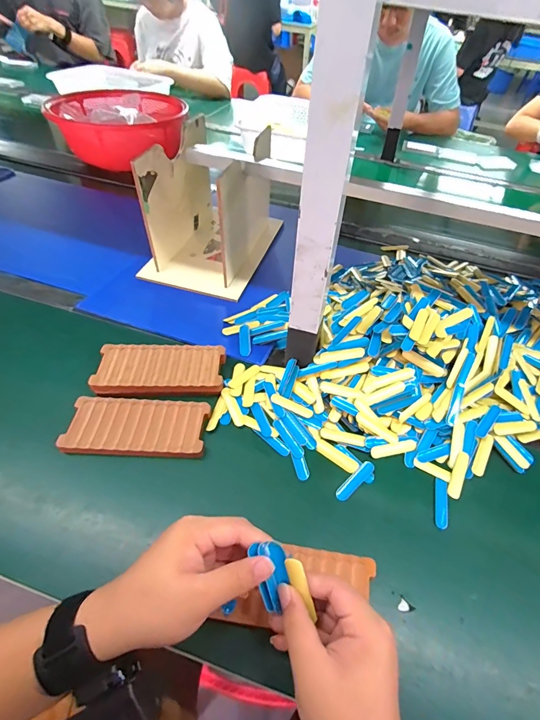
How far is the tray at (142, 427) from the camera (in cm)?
47.5
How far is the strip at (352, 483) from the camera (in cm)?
45.0
